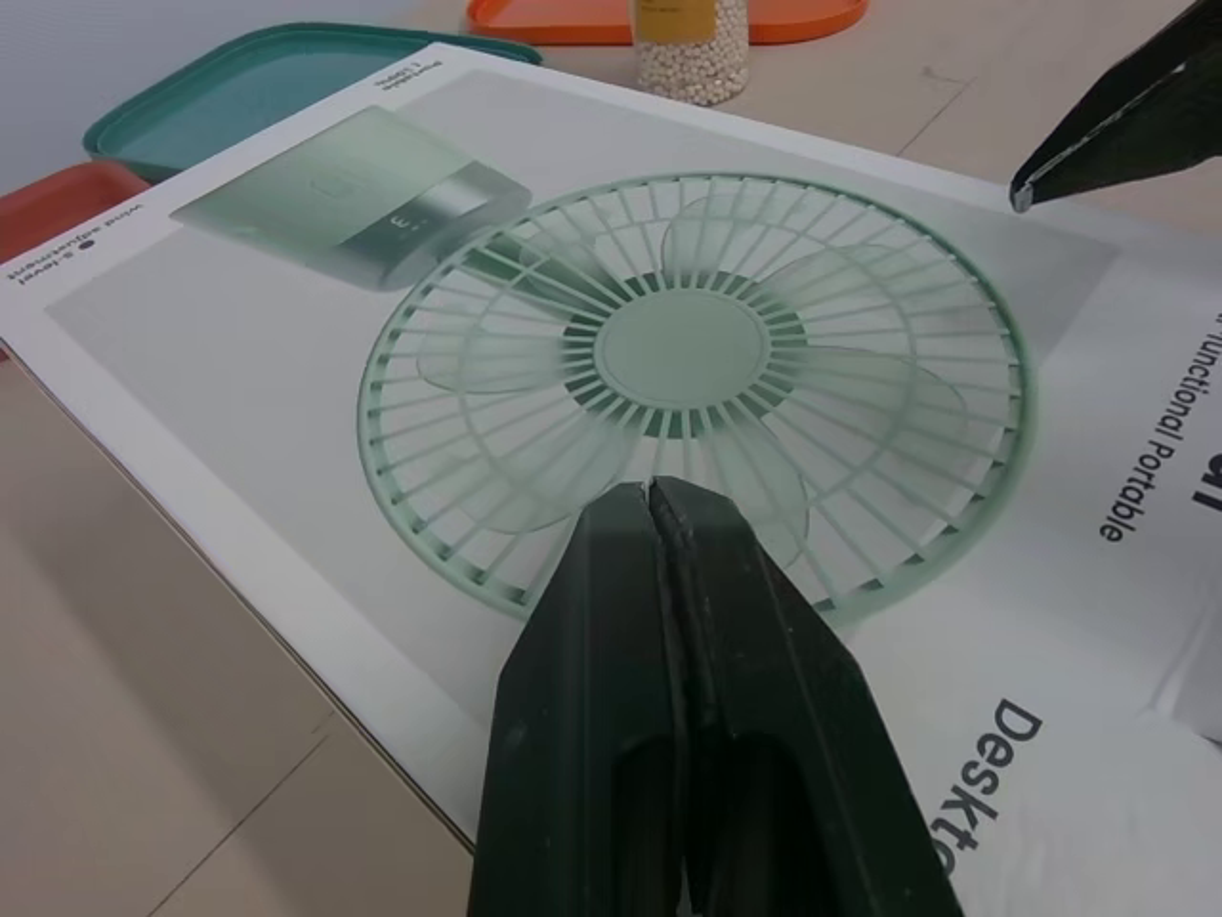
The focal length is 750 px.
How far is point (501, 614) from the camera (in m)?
0.102
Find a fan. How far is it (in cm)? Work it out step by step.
Pixel: (760, 339)
Edge pixels: (359, 397), (1029, 389)
Span in pixels = sqrt((1029 - 359)^2 + (397 - 389)^2) = 670 px
Physical span ≈ 11.2 cm
Depth = focal length * physical span / span in pixels = 750 * 11.2 / 670 = 12.5 cm
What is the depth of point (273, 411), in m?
0.133
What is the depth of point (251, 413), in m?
0.134
